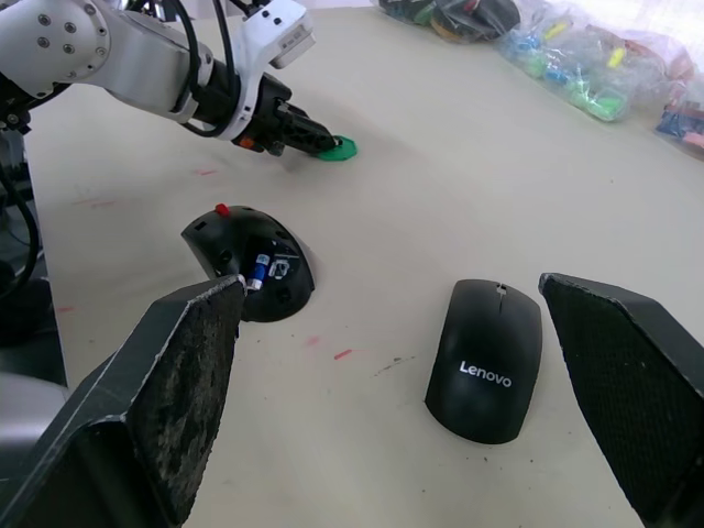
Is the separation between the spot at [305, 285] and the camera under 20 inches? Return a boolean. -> true
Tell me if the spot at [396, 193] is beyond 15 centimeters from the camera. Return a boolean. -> true
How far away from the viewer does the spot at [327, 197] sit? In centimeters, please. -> 36.3 centimeters
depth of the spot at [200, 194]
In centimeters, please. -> 35.8 centimeters
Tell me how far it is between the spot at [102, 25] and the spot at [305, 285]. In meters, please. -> 0.198 meters
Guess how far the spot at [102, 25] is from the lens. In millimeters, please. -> 255 millimeters
